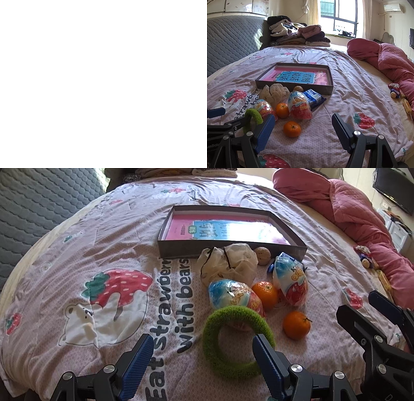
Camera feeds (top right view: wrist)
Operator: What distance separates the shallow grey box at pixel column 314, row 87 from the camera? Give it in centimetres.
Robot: 30.3cm.
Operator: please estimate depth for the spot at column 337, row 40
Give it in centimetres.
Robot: 264.6cm.
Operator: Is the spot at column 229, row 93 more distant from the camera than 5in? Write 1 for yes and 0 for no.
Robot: 1
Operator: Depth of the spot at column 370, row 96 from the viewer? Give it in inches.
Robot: 12.3in.
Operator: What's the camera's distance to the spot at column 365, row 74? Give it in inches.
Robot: 19.8in.
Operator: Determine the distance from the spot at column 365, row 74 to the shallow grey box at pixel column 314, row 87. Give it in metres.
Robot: 0.398m.
